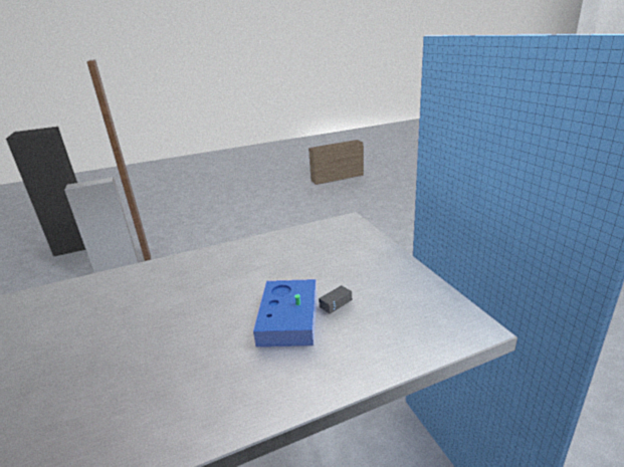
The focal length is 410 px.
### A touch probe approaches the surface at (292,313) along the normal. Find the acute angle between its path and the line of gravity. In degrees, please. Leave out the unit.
0

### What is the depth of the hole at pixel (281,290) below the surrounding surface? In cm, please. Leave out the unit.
0.7

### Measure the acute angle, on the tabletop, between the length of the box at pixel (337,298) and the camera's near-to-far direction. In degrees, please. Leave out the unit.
51

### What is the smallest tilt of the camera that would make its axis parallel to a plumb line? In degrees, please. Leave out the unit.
63

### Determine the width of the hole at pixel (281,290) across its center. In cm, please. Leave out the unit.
3.6

